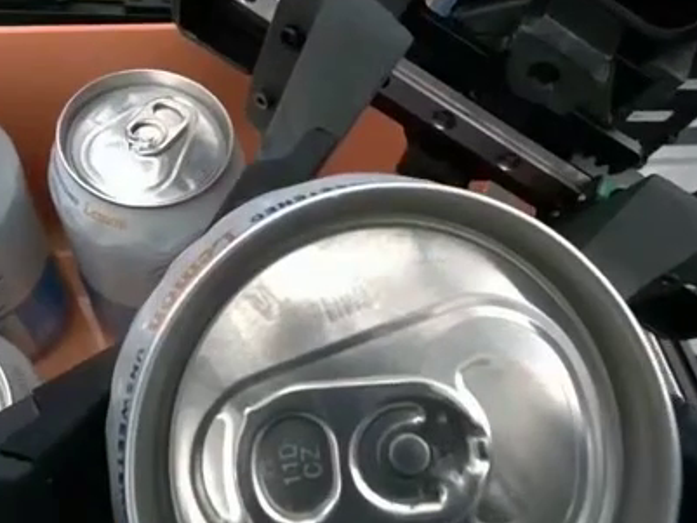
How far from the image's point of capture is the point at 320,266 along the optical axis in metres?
0.070

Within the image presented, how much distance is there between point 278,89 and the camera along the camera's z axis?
142 millimetres

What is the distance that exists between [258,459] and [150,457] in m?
0.012

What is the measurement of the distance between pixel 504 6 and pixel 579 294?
89mm

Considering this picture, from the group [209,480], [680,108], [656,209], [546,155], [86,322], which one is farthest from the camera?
[680,108]

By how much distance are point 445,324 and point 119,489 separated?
4.3 cm

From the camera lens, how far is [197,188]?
0.170m

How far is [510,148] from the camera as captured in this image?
14.9cm

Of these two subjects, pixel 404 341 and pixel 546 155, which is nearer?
pixel 404 341

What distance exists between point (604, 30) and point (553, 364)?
9.5 centimetres

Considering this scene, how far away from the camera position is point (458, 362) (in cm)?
6.9

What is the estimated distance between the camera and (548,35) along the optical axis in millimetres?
130

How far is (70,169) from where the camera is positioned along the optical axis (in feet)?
0.519

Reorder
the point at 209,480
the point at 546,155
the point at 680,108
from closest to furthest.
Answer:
the point at 209,480, the point at 546,155, the point at 680,108

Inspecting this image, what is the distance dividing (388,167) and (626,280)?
16.4 cm

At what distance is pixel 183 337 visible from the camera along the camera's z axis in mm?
65

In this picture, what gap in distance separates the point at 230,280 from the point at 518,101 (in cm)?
10.6

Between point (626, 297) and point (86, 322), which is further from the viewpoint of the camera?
point (86, 322)

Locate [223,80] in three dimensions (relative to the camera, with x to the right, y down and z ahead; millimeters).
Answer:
(-50, -73, 222)

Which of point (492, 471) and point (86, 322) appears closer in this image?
point (492, 471)

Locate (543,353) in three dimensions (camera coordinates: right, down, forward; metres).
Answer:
(0.023, 0.011, 0.071)

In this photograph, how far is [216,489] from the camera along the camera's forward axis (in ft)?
0.206

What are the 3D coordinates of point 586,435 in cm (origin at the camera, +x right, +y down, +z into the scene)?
(2.8, 2.1, 7.0)
